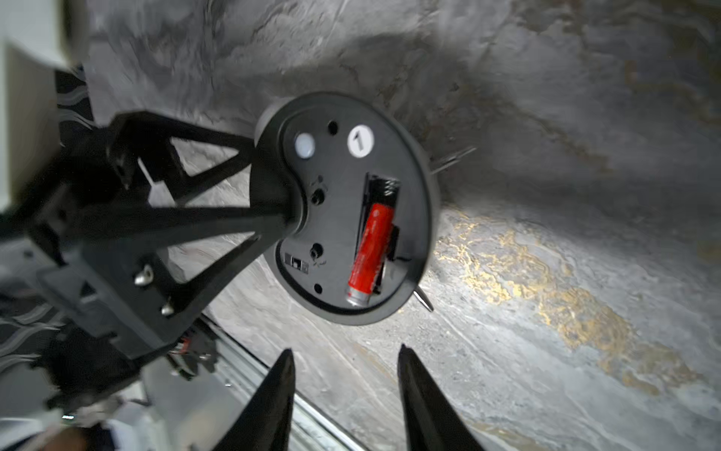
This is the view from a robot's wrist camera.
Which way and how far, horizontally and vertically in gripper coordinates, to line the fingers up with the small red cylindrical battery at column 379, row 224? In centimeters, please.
right: 1.3 cm, then up: 3.3 cm
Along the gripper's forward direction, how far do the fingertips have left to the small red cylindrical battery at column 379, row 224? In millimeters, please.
around 43 mm
